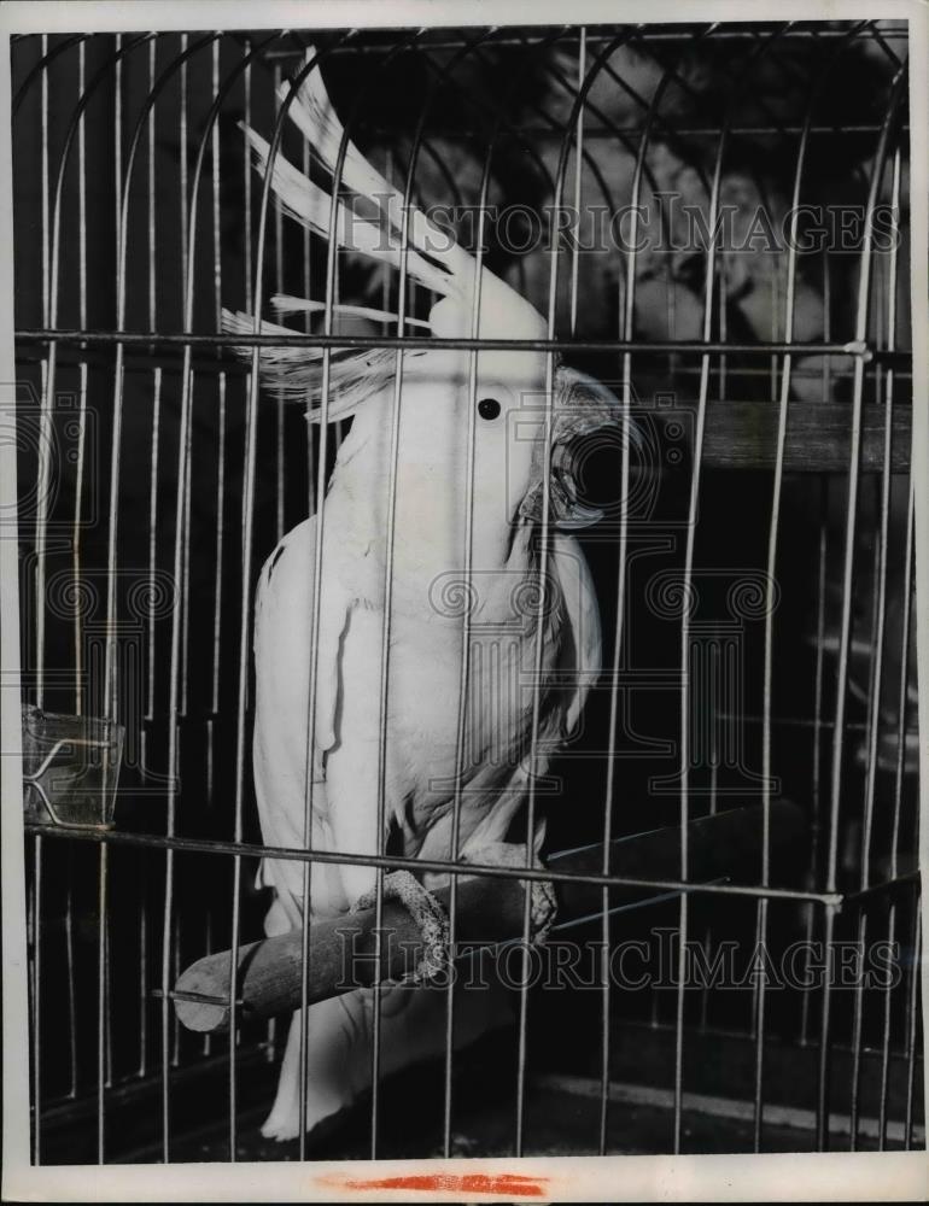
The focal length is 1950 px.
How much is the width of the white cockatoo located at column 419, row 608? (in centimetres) roughly 15.2 centimetres
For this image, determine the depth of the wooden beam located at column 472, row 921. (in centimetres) It's 79.4 centimetres away.
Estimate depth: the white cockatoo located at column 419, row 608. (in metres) 0.880 metres, roughly.
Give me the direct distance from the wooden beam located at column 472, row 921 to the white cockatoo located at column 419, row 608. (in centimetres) 15.5 centimetres
